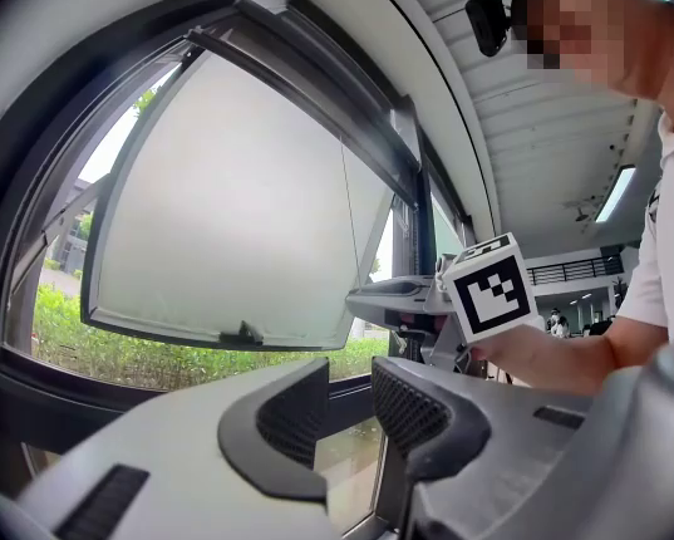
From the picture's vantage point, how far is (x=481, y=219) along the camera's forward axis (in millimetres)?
2045

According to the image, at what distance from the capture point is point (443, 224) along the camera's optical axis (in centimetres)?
121.3

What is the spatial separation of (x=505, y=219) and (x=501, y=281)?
3380mm

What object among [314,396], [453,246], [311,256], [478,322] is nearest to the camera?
[314,396]

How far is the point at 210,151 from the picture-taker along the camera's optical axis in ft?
1.212

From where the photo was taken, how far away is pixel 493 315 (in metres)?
0.120

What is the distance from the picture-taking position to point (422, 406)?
0.065m

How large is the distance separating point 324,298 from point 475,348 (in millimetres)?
542

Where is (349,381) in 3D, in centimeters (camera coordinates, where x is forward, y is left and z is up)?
(33.9, -2.2, -21.8)

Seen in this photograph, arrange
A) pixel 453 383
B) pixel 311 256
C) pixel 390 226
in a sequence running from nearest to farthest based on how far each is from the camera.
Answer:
1. pixel 453 383
2. pixel 311 256
3. pixel 390 226

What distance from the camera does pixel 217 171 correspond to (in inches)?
15.51

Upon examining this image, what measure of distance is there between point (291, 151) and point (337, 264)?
0.400 metres

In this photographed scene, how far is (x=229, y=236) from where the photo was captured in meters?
0.446

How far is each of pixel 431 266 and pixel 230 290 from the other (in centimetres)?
62.0

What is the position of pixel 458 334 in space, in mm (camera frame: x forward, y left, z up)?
(140, -104, -57)

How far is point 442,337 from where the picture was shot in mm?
148

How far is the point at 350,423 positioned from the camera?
0.314 meters

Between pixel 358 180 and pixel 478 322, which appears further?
pixel 358 180

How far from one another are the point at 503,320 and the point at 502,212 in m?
3.188

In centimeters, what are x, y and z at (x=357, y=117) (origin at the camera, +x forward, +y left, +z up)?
(50.7, -5.8, 49.1)

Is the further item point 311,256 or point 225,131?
point 311,256

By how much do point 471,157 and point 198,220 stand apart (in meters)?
1.904

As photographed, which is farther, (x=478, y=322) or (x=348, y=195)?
(x=348, y=195)
